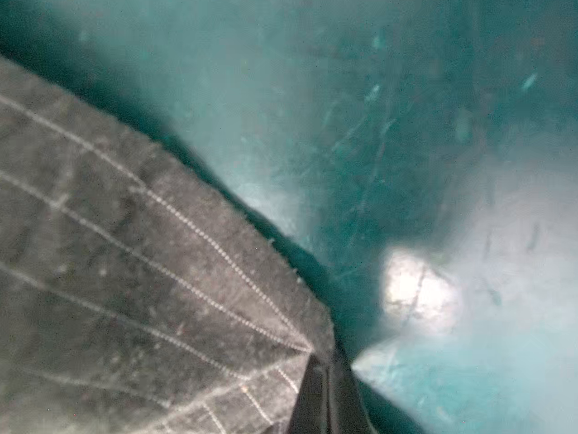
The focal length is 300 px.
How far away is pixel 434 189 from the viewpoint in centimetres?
7.2

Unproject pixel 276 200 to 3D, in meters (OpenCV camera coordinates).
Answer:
(-0.003, -0.004, 0.081)

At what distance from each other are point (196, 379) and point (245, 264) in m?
0.04

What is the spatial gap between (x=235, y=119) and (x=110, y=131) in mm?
28

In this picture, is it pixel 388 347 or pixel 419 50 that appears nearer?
pixel 419 50

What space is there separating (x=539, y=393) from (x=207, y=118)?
0.12 metres

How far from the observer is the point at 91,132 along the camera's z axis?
72 mm

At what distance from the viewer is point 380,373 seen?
0.10 m

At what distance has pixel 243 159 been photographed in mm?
76

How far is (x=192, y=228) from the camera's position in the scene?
0.08 metres

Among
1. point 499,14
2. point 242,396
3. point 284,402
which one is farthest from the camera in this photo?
point 242,396

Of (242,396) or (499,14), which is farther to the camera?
(242,396)

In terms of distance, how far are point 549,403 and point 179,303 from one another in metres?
0.12

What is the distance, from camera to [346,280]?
0.287ft

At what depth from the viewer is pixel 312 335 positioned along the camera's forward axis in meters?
0.08

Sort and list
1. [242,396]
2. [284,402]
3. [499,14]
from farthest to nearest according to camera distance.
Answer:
[242,396]
[284,402]
[499,14]

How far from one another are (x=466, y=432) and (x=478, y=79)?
109mm

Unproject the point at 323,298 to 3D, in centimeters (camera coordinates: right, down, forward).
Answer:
(1.1, 2.2, 9.1)

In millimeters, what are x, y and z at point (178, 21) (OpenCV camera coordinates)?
(-23, -38, 64)

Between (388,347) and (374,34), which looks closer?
(374,34)

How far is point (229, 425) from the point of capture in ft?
0.33

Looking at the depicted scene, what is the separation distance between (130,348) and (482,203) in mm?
99

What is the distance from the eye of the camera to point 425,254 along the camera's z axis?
0.08 meters
